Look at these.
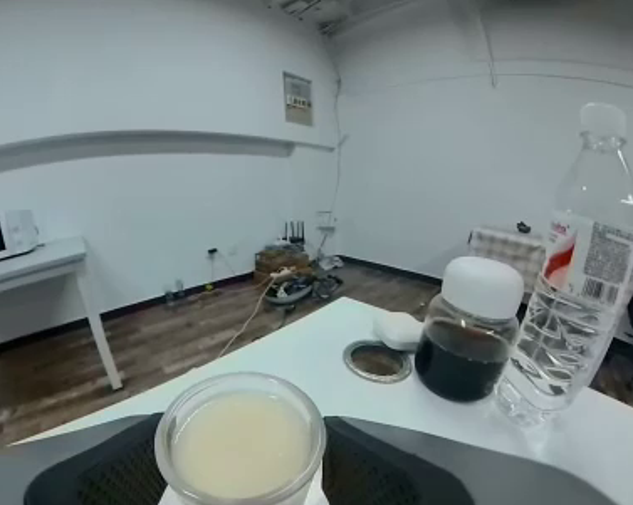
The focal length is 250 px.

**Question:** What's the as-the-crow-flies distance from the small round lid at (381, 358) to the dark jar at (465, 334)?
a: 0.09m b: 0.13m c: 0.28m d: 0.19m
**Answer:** a

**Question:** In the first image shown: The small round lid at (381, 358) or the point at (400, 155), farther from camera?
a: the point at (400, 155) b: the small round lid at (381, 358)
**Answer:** a

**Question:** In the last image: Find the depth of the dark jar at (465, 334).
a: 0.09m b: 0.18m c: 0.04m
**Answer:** b

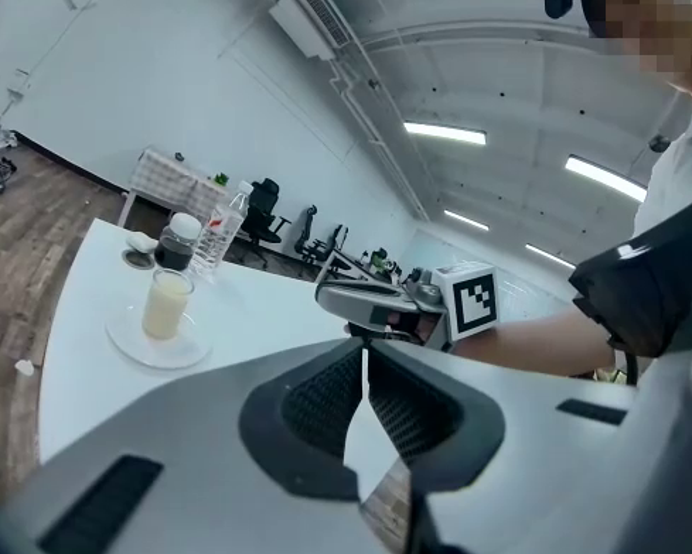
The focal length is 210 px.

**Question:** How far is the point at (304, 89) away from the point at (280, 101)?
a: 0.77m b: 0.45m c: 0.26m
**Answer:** b

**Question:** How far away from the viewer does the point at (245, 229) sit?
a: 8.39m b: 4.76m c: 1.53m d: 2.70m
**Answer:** d

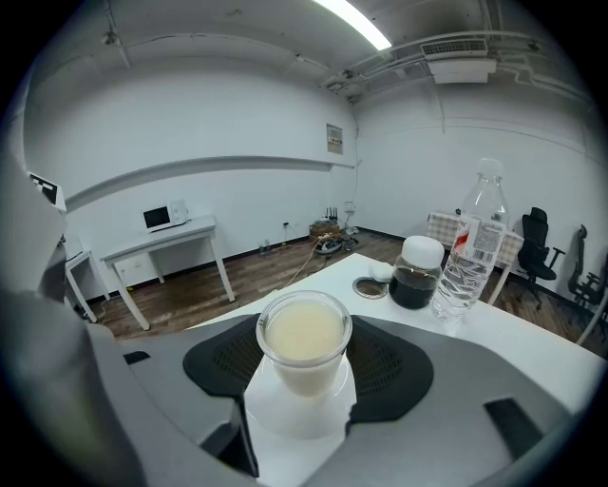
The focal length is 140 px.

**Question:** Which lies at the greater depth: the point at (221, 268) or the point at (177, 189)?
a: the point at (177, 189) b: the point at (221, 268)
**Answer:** a

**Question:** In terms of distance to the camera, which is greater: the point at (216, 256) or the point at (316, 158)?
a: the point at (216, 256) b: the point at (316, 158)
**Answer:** b

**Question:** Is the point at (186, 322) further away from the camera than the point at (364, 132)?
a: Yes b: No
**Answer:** b

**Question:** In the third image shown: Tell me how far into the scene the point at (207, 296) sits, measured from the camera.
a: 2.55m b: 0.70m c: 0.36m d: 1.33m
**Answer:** d

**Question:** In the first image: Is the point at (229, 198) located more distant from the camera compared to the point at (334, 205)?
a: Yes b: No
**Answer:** b

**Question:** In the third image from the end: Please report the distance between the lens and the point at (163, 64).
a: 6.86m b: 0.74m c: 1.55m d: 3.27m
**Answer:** c

